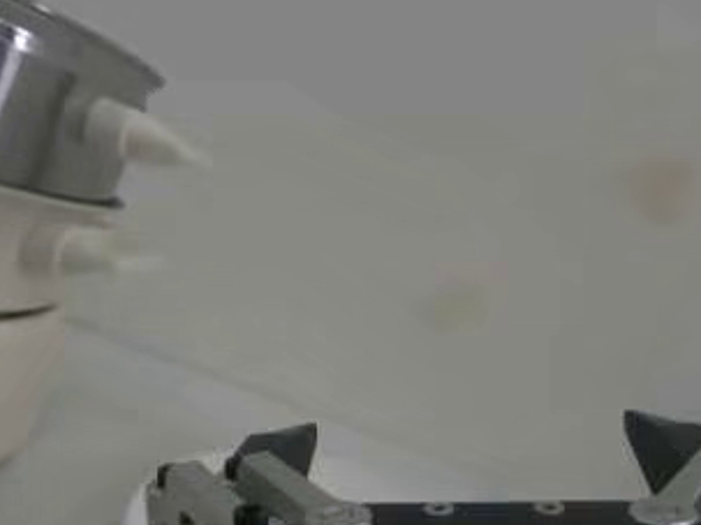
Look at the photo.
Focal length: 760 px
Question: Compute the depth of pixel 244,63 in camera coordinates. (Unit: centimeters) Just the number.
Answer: 75.5

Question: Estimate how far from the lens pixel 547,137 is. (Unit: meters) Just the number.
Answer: 0.727

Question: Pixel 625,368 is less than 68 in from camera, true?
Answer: yes

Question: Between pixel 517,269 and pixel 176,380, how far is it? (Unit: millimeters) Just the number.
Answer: 330

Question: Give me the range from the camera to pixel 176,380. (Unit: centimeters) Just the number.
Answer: 68.9

